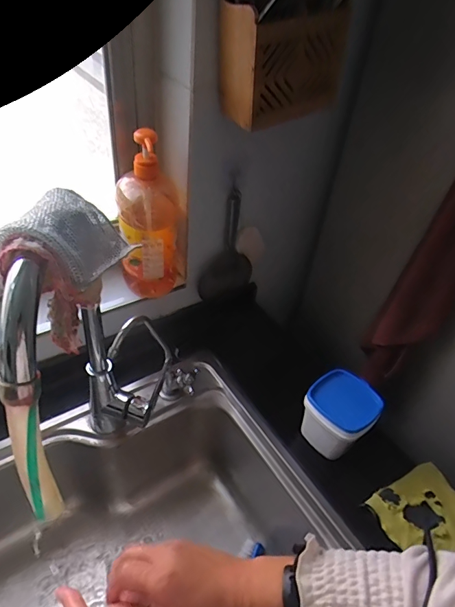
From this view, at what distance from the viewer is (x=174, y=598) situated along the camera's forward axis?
0.347 m

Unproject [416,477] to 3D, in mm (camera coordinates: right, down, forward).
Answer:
(285, 262, 621)

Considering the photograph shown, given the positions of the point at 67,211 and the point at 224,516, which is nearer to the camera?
the point at 67,211

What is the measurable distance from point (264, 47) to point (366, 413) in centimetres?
49.4

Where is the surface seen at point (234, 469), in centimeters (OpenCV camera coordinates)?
(1.3, 31.6, 78.7)

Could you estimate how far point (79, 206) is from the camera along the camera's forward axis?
35.2 cm

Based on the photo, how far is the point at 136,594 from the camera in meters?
0.360

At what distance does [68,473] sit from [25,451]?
382 mm

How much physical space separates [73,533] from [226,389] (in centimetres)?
36.8

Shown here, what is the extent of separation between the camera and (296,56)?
0.491 m

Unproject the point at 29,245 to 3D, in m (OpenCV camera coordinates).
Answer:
(-0.138, -0.040, 0.286)

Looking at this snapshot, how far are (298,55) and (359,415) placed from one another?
48.3cm

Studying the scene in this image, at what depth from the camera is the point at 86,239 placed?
34.1cm

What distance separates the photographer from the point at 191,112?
0.558 meters

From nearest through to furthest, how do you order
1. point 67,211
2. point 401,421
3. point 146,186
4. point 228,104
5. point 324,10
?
point 67,211 < point 324,10 < point 228,104 < point 146,186 < point 401,421

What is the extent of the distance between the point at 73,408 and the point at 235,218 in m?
0.412

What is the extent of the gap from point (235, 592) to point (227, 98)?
0.548 metres

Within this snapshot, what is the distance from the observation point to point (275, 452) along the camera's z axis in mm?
647

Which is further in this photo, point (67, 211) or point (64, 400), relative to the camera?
point (64, 400)

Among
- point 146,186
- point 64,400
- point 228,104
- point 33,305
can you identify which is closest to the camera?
point 33,305

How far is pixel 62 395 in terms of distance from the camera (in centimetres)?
68.5

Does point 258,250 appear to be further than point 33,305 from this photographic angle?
Yes

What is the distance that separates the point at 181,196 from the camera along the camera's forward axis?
645 millimetres
